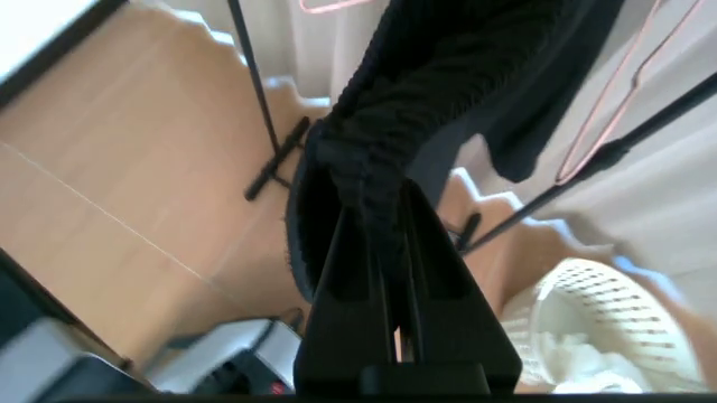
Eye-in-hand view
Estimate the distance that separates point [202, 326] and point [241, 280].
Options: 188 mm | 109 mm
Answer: 188 mm
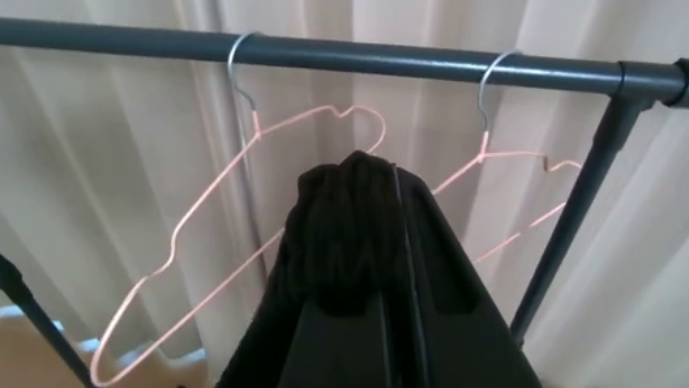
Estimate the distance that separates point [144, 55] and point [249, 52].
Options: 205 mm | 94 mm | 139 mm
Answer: 94 mm
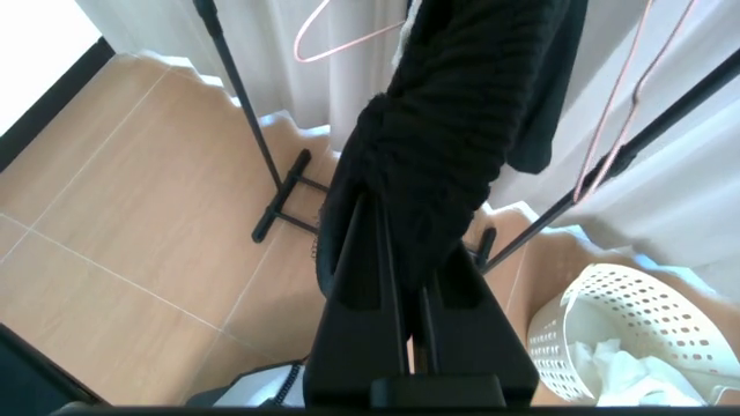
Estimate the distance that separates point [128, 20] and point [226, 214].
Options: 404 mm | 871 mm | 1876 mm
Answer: 871 mm
